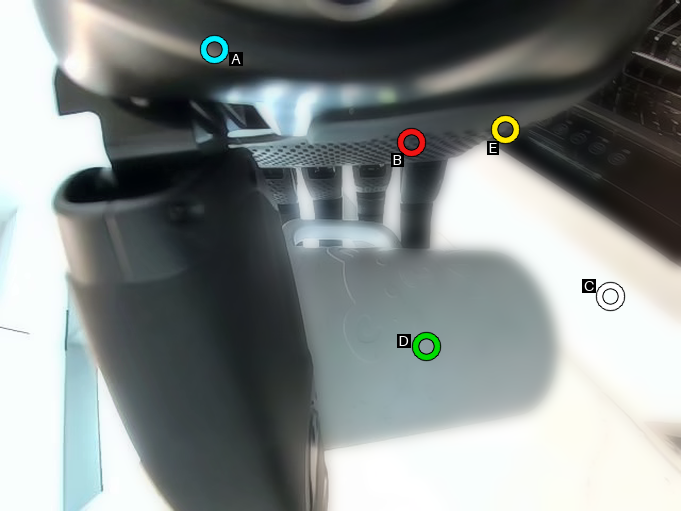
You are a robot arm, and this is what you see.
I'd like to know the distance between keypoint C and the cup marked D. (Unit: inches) 15.8 in
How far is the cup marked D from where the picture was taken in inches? 3.7 in
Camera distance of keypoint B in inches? 3.0 in
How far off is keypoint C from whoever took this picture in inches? 14.6 in
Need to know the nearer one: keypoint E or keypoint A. keypoint A
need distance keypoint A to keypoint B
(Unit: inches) 1.8 in
